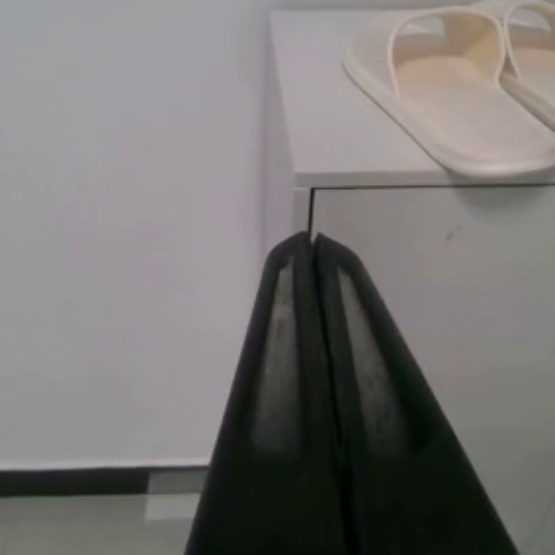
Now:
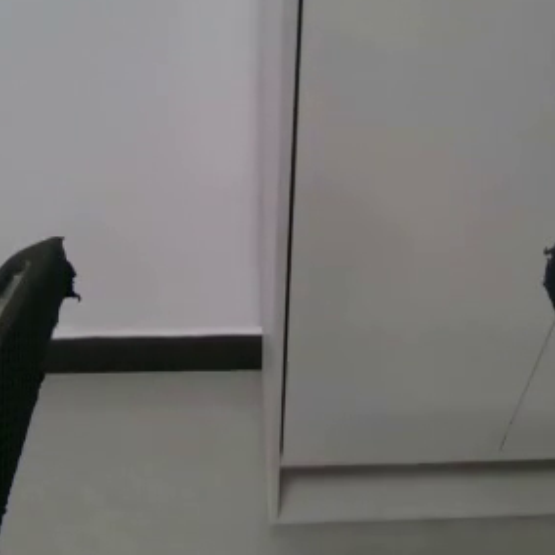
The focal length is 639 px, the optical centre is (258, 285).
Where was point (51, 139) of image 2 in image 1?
[65, 317]
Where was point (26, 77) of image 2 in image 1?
[42, 270]
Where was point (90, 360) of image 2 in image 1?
[99, 485]
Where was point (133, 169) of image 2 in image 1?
[142, 339]
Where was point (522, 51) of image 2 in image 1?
[503, 369]
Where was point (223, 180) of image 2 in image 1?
[227, 348]
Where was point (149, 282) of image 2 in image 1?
[155, 424]
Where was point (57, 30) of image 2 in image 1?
[72, 234]
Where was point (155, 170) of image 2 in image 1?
[162, 340]
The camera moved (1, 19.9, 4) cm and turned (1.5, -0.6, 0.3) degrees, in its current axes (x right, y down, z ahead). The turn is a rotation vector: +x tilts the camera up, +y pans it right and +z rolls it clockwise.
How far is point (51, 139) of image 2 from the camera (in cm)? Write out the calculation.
In image 1: (65, 317)
Lens distortion: small
With the camera's turn undone = (65, 317) rotated by (-1.5, 0.6, -0.3) degrees = (72, 335)
Shift in y = 335 − 139 = 196 px
Pixels from centre = 335 − 285 = 50 px
Depth = (focal length × move down − pixels from centre × move ahead) / shift = (639 × 19.9 − 50 × 4) / 196 = (12716.1 − 200) / 196 = 12516.1 / 196 = 63.9 cm
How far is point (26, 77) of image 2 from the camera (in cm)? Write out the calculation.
In image 1: (42, 270)
Lens distortion: small
With the camera's turn undone = (42, 270) rotated by (-1.5, 0.6, -0.3) degrees = (49, 288)
Shift in y = 288 − 77 = 211 px
Pixels from centre = 288 − 285 = 3 px
Depth = (focal length × move down − pixels from centre × move ahead) / shift = (639 × 19.9 − 3 × 4) / 211 = (12716.1 − 12) / 211 = 12704.1 / 211 = 60.2 cm
